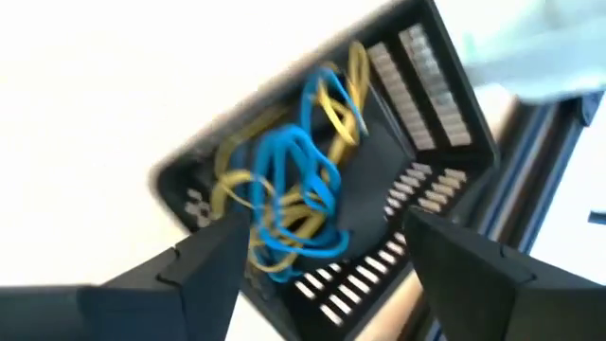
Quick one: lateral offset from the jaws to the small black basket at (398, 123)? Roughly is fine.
55 millimetres right.
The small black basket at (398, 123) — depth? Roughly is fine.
~209 millimetres.
